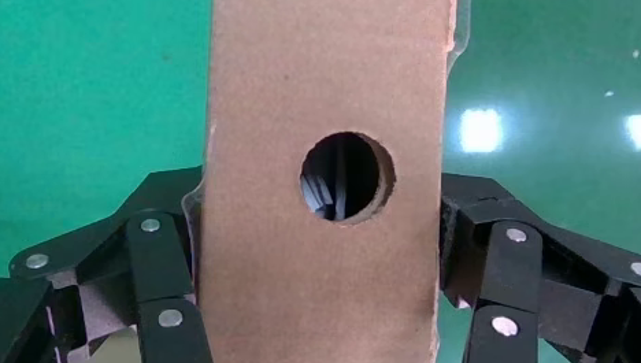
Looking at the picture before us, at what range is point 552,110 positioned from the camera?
2.547 ft

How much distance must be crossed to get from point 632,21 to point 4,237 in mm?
829

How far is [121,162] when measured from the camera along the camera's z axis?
0.546 m

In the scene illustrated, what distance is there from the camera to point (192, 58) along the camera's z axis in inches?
22.85

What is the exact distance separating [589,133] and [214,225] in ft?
2.556

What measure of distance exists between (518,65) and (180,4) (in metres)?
0.427

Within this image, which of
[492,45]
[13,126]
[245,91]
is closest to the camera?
[245,91]

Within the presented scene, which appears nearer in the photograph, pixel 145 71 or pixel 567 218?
pixel 145 71

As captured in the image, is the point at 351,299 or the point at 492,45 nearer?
the point at 351,299

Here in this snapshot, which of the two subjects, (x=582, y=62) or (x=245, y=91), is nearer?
(x=245, y=91)

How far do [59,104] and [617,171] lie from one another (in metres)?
0.695

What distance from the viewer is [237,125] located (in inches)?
4.67

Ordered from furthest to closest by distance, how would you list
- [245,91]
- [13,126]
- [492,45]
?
1. [492,45]
2. [13,126]
3. [245,91]

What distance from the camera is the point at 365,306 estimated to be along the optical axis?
0.410 feet

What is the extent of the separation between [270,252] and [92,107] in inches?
18.43

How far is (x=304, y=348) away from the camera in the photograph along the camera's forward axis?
0.124 meters

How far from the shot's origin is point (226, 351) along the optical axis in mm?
122

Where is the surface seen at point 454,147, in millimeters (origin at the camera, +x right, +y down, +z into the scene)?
(154, -41, 709)

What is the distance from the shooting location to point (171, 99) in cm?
57.0

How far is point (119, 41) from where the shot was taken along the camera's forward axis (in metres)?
0.550

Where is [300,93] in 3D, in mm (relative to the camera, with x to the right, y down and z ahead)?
(-4, -18, 120)

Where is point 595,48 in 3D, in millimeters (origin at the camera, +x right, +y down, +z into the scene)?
(365, -178, 812)

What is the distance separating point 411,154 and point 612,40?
819 millimetres
